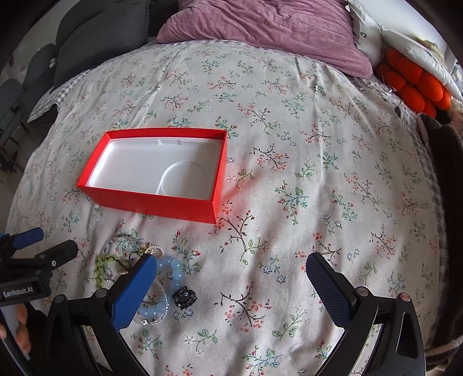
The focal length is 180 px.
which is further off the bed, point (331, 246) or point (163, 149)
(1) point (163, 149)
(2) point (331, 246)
(1)
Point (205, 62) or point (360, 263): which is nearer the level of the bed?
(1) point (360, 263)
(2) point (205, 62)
(1)
